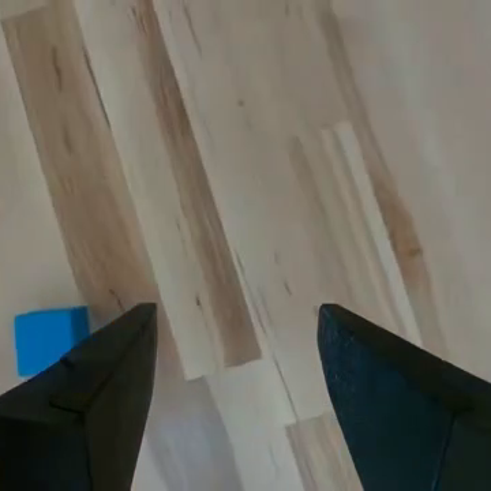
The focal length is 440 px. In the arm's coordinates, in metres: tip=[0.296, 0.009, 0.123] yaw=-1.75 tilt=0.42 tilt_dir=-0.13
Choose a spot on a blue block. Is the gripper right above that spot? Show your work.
Blue block: pixel (52, 332)
Where the gripper would land: (229, 300)
Error right in the image ≈ -0.088 m
Error up in the image ≈ -0.014 m
Image right, in the arm's axes = (cos(yaw), sin(yaw)) = (cos(-1.75), sin(-1.75)) = (-0.178, -0.984)
Image up, in the arm's axes = (-sin(yaw), cos(yaw)) = (0.984, -0.178)
Move = error right * image right + error up * image up = -0.088 * (-0.178, -0.984) + (-0.014) * (0.984, -0.178) = (0.002, 0.089) m
Target = tip + move = (0.296, 0.009) + (0.002, 0.089) = (0.298, 0.098) m
Distance to move = sqrt(0.002^2 + 0.089^2) = 0.089 m
Lined up (within 0.02 m)? 0.089 >= 0.02, so no
